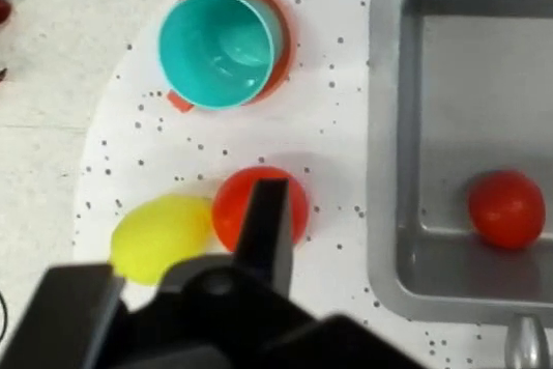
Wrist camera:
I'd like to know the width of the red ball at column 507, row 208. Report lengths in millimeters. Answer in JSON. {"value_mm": 41}
